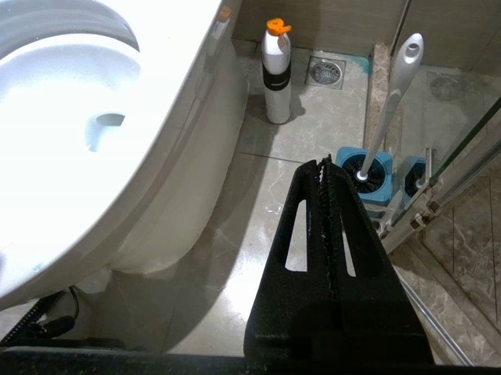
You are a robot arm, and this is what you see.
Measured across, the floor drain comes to 0.098 m.
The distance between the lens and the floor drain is 0.892 m.
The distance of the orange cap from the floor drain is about 0.331 m.
